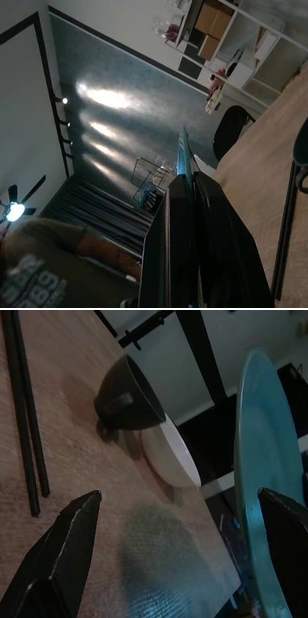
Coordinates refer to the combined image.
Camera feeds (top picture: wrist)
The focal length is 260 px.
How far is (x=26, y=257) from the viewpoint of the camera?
0.850 m

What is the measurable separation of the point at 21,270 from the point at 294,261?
82.6 centimetres

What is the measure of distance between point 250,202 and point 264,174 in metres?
0.062

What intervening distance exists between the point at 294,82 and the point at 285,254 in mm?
473

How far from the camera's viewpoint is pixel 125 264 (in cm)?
93.0

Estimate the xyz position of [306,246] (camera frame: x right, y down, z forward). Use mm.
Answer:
(163, 98, 268)

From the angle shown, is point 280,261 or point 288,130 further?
point 288,130

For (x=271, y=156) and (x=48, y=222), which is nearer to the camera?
(x=271, y=156)

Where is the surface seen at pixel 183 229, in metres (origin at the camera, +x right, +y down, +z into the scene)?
(0.008, 0.020, 0.069)

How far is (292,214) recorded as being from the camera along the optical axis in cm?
33.0

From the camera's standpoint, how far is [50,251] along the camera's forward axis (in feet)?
2.897

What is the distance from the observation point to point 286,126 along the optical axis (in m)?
0.522

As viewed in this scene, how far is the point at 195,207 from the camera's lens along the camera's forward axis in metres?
0.089

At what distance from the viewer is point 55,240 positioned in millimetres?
912

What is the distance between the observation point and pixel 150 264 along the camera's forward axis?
6.8cm

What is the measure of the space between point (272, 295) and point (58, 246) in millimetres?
796

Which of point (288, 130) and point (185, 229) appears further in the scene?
point (288, 130)

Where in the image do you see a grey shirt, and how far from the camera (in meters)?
(38, 257), 0.854 meters
